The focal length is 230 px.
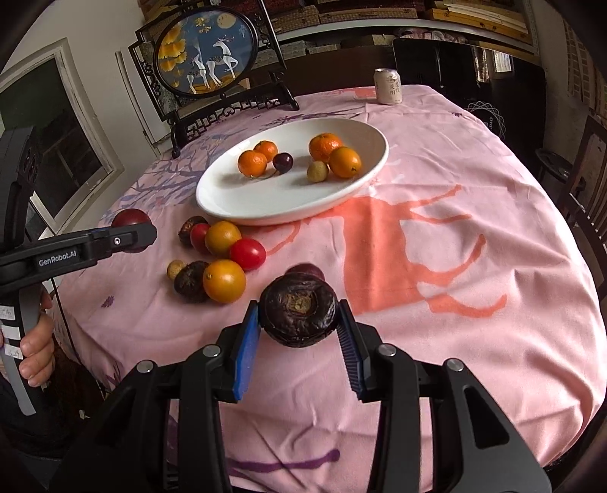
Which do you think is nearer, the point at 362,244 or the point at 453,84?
the point at 362,244

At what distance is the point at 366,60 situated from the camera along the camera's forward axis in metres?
0.879

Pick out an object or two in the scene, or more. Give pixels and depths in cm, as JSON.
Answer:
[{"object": "wrinkled mangosteen", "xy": [298, 310], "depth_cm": 11.0}, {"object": "white plate", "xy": [227, 197], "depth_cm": 29.6}, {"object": "counter", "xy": [455, 265], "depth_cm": 15.6}]

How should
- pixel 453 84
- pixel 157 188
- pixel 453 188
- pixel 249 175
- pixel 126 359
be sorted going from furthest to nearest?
1. pixel 453 84
2. pixel 157 188
3. pixel 249 175
4. pixel 453 188
5. pixel 126 359

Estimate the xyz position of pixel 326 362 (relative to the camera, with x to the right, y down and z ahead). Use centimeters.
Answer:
(1.7, 7.3, 13.4)

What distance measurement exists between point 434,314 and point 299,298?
90mm

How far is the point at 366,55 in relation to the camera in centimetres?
85.9

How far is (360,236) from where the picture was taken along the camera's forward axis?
204mm

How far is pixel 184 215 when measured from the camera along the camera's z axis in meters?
0.311

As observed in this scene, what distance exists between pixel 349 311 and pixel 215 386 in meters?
0.068

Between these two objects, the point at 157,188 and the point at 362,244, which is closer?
the point at 362,244

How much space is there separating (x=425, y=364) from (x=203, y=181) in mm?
324

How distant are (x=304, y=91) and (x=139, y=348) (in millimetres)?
1362

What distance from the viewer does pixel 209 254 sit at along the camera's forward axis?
237mm

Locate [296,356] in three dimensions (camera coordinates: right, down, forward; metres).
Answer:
(-0.003, 0.071, 0.142)

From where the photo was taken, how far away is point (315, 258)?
0.202m

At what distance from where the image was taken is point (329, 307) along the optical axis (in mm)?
110

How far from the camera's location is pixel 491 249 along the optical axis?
0.486ft
